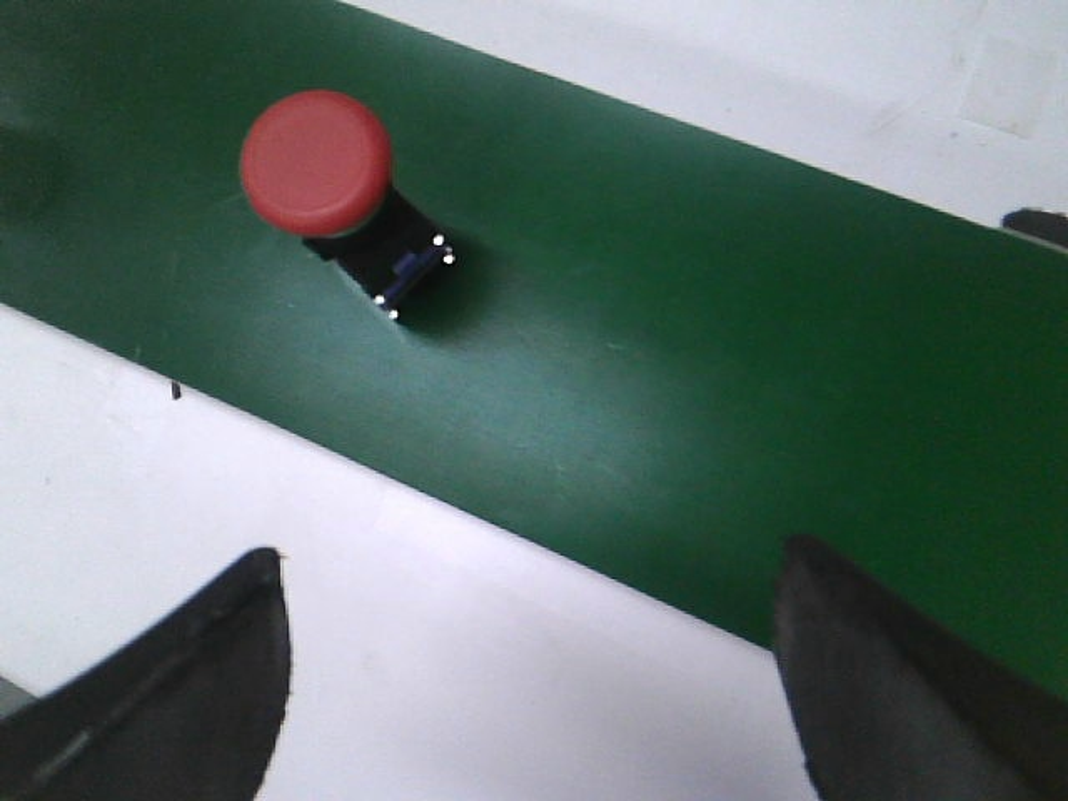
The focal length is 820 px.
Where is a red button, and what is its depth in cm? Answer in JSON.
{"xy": [317, 159], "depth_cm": 18.8}
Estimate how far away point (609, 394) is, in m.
0.261
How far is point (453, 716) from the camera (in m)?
0.315
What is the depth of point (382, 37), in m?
0.296
